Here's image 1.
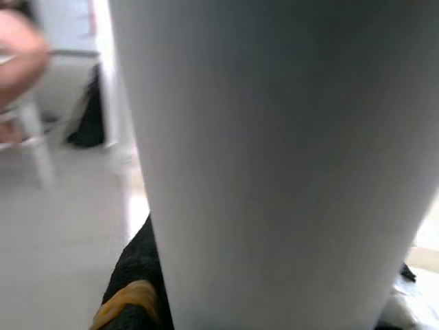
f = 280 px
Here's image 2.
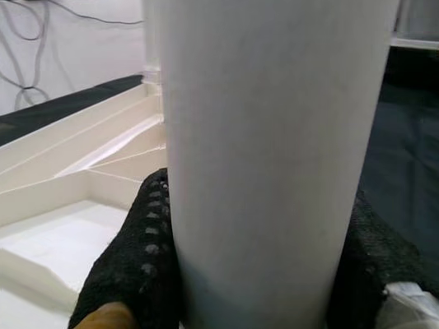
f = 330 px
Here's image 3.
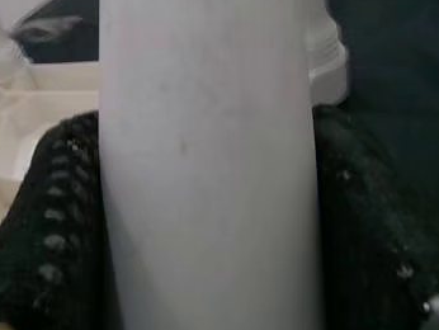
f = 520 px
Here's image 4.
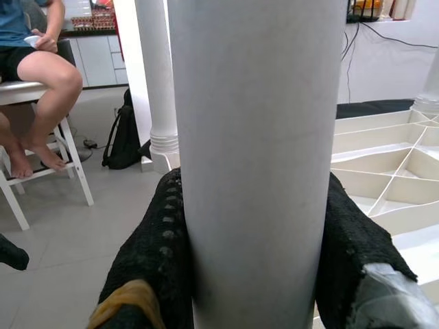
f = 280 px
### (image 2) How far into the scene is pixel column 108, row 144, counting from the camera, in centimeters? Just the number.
46.7

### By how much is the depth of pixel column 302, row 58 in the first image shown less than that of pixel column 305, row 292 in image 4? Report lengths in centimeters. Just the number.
2.2

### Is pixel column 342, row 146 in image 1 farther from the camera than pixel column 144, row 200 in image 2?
No

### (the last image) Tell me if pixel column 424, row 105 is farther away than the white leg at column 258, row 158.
Yes

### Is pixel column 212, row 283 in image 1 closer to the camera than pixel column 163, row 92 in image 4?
Yes

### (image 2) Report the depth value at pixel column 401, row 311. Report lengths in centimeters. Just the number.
5.4

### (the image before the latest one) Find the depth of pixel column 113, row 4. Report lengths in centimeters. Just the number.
7.6

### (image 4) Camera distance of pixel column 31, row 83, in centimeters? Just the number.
109.1

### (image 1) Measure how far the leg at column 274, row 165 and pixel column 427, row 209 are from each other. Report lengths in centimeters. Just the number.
3.8

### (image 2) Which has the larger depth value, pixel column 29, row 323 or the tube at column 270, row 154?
pixel column 29, row 323

